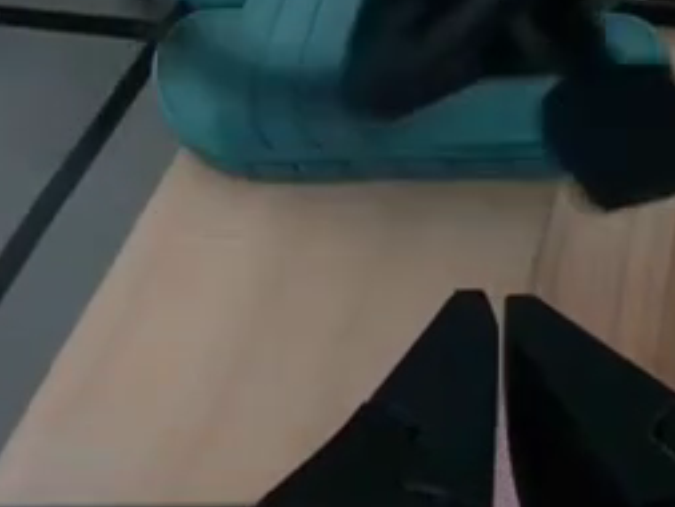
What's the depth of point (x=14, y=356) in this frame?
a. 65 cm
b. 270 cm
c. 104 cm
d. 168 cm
d
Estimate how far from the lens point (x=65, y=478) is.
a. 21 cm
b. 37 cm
b
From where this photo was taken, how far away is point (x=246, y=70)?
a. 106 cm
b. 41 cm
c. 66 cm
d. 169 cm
b
